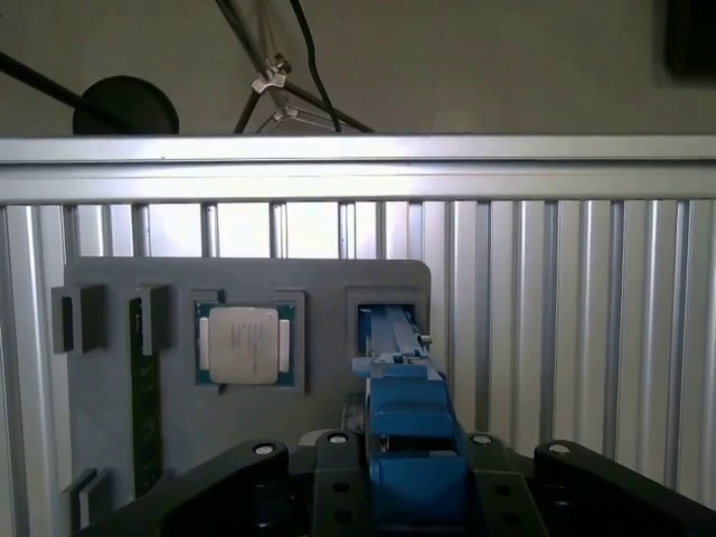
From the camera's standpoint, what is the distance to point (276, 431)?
24.8cm

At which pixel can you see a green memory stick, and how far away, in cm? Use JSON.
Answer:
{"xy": [143, 403], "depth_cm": 23.6}

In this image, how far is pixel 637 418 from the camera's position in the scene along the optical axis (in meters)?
0.273

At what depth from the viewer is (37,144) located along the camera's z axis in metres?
0.251

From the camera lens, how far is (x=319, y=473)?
98 mm

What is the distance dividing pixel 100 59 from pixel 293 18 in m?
0.465

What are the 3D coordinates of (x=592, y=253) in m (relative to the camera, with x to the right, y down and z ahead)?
(0.145, -0.013, 0.271)

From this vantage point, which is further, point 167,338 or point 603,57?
point 603,57

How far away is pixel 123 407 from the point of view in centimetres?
24.1

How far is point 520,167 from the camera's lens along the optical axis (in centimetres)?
27.0

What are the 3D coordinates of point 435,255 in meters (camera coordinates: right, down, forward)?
(0.047, -0.012, 0.267)

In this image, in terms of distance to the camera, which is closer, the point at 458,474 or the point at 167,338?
the point at 458,474

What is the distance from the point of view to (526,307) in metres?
0.270

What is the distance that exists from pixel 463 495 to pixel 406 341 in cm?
7.3

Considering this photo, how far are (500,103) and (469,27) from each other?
20.0cm

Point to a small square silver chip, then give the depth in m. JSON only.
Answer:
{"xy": [244, 346], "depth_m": 0.239}

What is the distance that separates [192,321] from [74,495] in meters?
0.110

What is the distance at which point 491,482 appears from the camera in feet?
0.304
